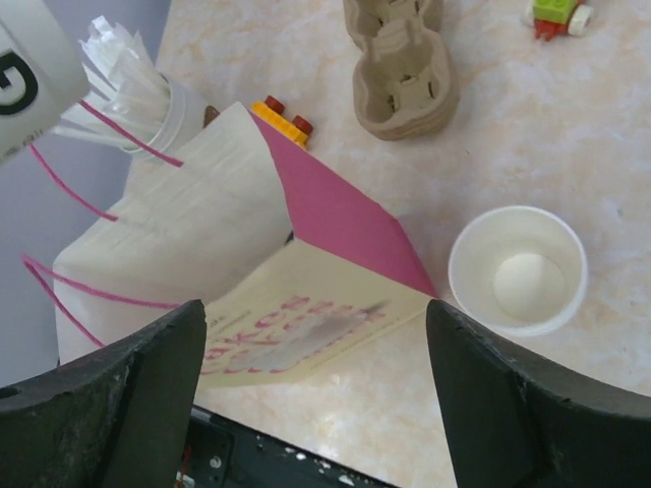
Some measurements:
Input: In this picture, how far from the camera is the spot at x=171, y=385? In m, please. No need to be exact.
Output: About 0.11 meters
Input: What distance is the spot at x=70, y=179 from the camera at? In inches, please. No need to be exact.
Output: About 29 inches
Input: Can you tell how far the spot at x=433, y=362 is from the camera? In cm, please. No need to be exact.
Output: About 14 centimeters
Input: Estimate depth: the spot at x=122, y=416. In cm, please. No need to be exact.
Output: About 9 centimeters
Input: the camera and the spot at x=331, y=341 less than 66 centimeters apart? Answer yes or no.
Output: Yes
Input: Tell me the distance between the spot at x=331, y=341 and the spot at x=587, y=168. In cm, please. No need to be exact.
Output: About 30 centimeters
